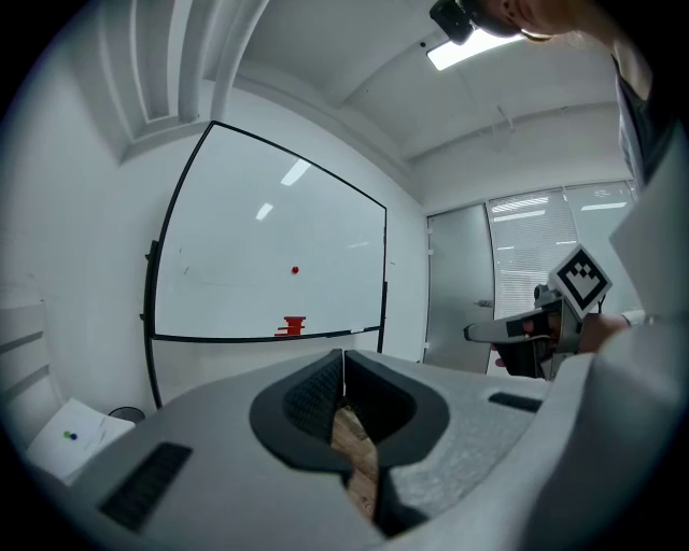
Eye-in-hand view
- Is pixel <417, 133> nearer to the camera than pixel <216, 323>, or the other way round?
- pixel <216, 323>
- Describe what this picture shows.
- A fisheye view from a gripper shows its dark fingers in a white room with a framed whiteboard, a frosted glass door, and a person at the right near another gripper-like device with a black-and-white marker.
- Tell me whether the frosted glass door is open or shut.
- The frosted glass door appears to be shut.
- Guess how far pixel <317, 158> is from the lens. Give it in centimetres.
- roughly 114.7cm
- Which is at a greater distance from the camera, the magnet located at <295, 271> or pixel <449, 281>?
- pixel <449, 281>
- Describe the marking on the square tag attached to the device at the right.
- A black-and-white pixelated pattern, like a fiducial marker
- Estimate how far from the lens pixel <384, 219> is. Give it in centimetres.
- roughly 116.7cm
